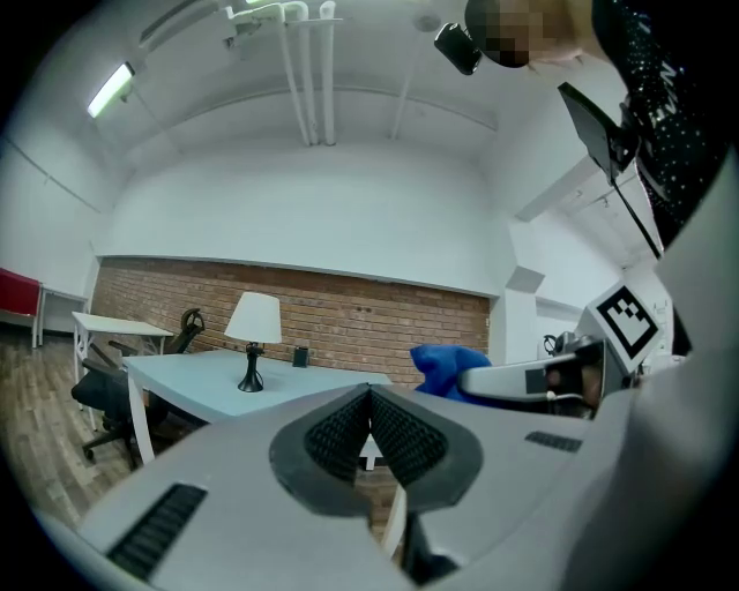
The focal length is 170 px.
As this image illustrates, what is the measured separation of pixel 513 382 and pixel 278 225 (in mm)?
1496

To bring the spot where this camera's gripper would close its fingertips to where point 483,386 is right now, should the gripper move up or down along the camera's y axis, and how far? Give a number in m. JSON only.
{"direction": "down", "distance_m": 0.026}

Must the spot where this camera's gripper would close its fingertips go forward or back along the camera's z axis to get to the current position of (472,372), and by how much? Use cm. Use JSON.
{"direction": "forward", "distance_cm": 3.0}

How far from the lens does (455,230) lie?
4.445 feet

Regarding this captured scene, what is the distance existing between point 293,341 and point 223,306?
67.5 centimetres

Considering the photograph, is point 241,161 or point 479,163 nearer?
point 241,161

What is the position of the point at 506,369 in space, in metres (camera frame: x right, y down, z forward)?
(0.120, 0.064, 0.123)

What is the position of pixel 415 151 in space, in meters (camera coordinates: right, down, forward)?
(0.495, -1.581, 1.537)

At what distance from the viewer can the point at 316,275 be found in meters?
1.29

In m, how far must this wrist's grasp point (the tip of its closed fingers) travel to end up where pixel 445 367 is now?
0.08

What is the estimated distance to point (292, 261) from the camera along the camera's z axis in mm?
1154

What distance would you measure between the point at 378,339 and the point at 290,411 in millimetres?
1198

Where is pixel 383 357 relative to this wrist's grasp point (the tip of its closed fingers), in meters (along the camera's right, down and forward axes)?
(0.096, 0.383, 1.107)

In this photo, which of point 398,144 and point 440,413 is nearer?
point 440,413

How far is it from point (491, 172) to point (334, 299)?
85.13 inches

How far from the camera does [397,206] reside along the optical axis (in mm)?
1337

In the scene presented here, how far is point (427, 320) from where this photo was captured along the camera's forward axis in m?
1.31

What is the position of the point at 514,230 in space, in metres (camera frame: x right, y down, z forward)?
(1.228, -0.568, 1.174)

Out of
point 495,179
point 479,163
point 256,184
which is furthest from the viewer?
point 479,163

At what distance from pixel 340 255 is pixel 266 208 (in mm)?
780

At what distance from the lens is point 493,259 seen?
134.7 centimetres

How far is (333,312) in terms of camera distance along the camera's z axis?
49.11 inches

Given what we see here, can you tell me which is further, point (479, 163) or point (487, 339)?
point (479, 163)

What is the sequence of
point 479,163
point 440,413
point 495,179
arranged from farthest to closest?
point 479,163 → point 495,179 → point 440,413

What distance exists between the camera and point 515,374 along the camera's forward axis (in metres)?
0.12

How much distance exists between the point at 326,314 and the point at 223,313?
85.5 cm

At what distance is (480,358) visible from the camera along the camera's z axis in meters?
0.15
